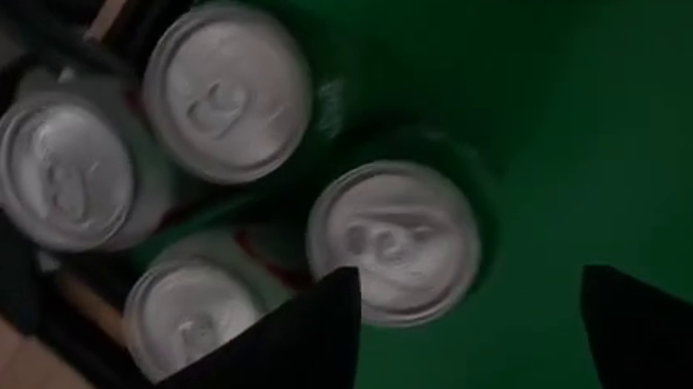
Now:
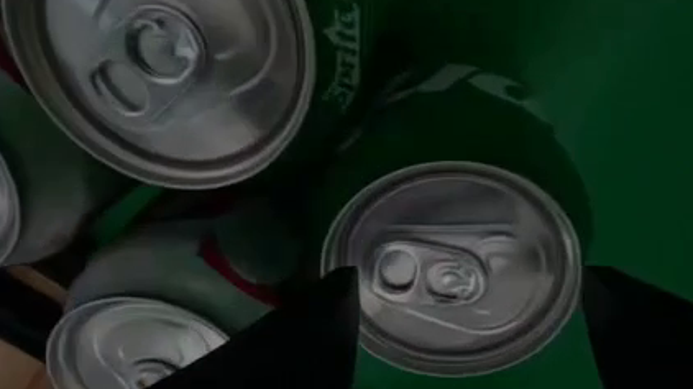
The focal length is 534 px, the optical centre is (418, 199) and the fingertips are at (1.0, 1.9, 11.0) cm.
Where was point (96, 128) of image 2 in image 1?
[183, 143]
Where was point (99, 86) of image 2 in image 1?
[189, 119]
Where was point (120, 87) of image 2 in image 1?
[200, 119]
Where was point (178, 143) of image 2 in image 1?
[228, 153]
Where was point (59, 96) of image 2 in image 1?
[166, 125]
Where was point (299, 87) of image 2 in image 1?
[301, 120]
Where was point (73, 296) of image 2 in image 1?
[150, 268]
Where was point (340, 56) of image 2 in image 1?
[328, 106]
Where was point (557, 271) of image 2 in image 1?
[462, 240]
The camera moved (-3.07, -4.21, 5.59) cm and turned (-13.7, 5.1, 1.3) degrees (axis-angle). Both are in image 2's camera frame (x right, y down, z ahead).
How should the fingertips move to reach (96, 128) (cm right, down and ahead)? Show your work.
Match in image 1: (183, 143)
Lens distortion: small
With the camera's turn undone = (183, 143) rotated by (13.7, -5.1, -1.3) degrees = (105, 9)
Disparity in y = 9 − 128 = -119 px
Pixels from centre = 9 − 199 = -190 px
Depth = (focal length × move down − pixels from centre × move ahead) / disparity = (534 × (-4.21) − (-190) × 5.59) / (-119) = (-2248.14 − (-1062.1)) / (-119) = -1186.04 / (-119) = 10.0 cm
Right of the camera = (x − centre x) × depth / focal length = (96 − 418) × 10.0 / 534 = -6.0 cm
Down from the camera = (y − centre y) × depth / focal length = (128 − 199) × 10.0 / 534 = -1.3 cm
Offset = (right, down, depth) − fingertips = (-6.0, -1.3, 10.0) − (1.0, 1.9, 11.0) = (-7.0, -3.2, -1.0) cm
Between the fingers? no
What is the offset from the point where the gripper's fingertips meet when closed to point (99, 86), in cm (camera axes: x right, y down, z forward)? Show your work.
Match in image 1: (189, 119)
Lens distortion: small
With the camera's turn undone = (189, 119) rotated by (13.7, -5.1, -1.3) degrees = (108, -20)
Disparity in y = -20 − 86 = -106 px
Pixels from centre = -20 − 199 = -219 px
Depth = (focal length × move down − pixels from centre × move ahead) / disparity = (534 × (-4.21) − (-219) × 5.59) / (-106) = (-2248.14 − (-1224.21)) / (-106) = -1023.93 / (-106) = 9.7 cm
Right of the camera = (x − centre x) × depth / focal length = (99 − 418) × 9.7 / 534 = -5.8 cm
Down from the camera = (y − centre y) × depth / focal length = (86 − 199) × 9.7 / 534 = -2.1 cm
Offset = (right, down, depth) − fingertips = (-5.8, -2.1, 9.7) − (1.0, 1.9, 11.0) = (-6.8, -4.0, -1.3) cm
Between the fingers? no
